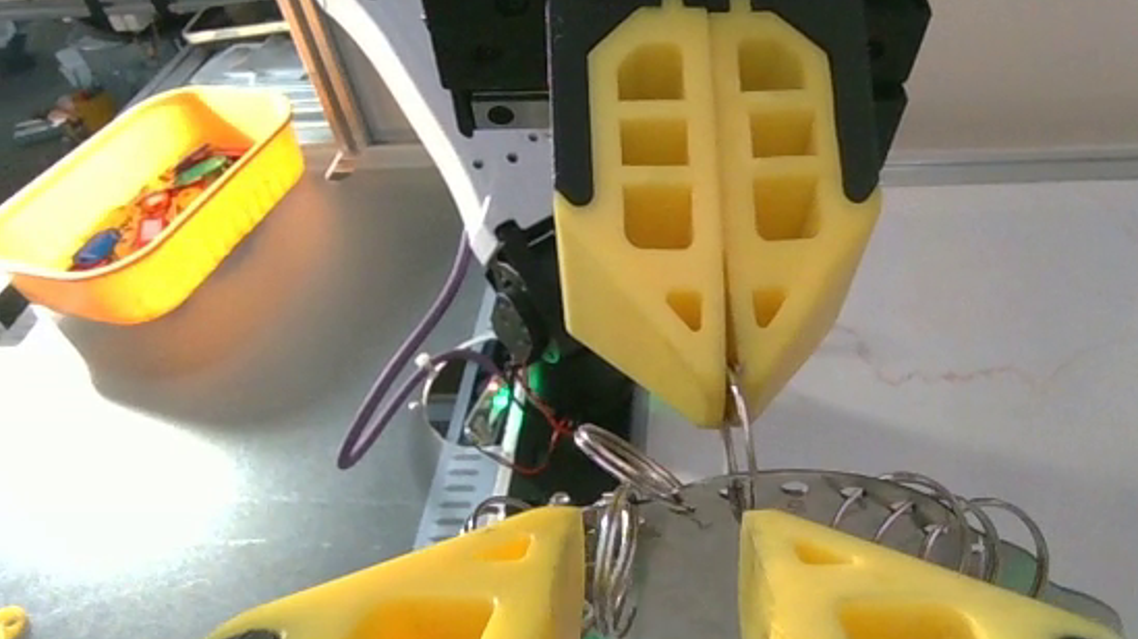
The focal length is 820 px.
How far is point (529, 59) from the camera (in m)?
0.162
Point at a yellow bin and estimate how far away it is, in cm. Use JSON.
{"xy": [54, 214], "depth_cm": 65.5}
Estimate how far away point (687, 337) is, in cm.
11.7
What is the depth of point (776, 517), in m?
0.087
